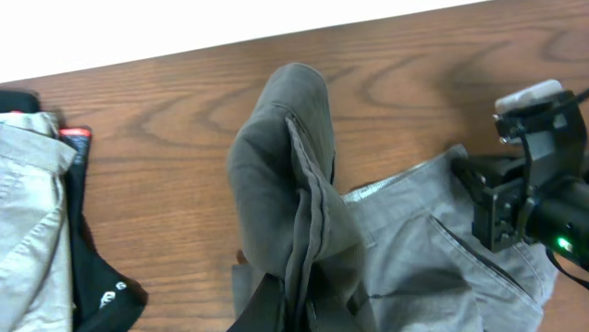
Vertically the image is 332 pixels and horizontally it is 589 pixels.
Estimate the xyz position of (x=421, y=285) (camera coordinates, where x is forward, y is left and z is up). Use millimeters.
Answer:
(305, -130, -122)

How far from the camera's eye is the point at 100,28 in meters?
0.34

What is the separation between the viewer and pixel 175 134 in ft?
1.22

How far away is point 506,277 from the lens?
0.30 m

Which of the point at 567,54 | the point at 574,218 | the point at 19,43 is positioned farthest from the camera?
the point at 567,54

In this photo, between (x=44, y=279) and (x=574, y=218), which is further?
(x=44, y=279)

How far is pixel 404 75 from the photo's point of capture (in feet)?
1.24

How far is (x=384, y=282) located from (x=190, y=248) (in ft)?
0.70

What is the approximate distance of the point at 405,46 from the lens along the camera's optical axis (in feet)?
1.27

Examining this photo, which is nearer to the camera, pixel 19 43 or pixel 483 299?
pixel 483 299

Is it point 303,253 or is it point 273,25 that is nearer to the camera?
point 303,253

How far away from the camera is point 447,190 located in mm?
330

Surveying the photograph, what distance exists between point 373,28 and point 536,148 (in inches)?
9.96

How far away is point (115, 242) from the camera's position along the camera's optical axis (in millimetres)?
343

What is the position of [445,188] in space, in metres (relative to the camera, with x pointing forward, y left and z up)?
(0.331, -0.167, -0.025)

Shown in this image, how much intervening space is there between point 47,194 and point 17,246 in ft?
0.18

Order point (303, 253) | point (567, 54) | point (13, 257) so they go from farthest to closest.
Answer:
point (567, 54)
point (13, 257)
point (303, 253)

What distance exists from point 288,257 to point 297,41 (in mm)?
367

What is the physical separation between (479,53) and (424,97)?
3.84 inches

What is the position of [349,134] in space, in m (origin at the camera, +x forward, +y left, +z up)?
(0.362, -0.067, 0.038)

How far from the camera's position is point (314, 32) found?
0.40 meters

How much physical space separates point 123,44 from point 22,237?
0.24m

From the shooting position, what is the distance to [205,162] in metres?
0.36
